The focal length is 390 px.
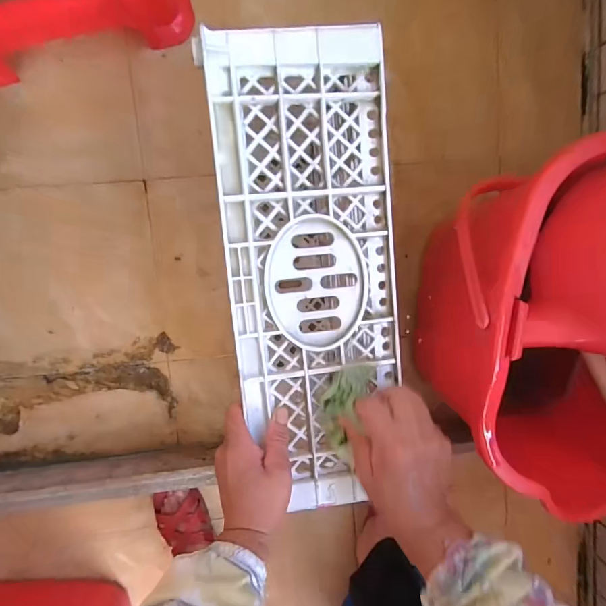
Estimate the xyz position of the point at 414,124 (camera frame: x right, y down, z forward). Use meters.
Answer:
(0.189, -0.304, 0.656)

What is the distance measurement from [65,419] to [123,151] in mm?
458

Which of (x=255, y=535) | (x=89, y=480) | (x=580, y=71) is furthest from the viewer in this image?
(x=580, y=71)

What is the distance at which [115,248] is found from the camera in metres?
0.63

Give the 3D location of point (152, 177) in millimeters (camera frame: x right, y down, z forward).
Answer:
(-246, -206, 629)

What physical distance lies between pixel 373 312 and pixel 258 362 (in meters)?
0.12

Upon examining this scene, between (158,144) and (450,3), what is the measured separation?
0.53 m

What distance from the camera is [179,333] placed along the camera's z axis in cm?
66.0

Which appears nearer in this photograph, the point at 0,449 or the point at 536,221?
the point at 536,221

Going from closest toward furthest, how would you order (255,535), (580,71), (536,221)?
(255,535), (536,221), (580,71)

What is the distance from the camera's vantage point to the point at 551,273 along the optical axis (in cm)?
38.2

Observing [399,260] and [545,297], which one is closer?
[545,297]

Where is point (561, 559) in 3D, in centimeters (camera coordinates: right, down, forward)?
(53.7, 53.1, 79.9)

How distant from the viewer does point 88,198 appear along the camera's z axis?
0.61 metres

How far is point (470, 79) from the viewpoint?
2.106 feet

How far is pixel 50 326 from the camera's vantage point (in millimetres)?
636

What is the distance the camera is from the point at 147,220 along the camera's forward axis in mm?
628

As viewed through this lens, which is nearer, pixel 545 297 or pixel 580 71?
pixel 545 297

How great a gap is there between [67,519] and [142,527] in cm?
13.5

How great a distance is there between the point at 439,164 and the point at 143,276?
1.758ft

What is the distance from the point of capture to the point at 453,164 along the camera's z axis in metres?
0.66

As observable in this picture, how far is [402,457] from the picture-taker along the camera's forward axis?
1.008 ft
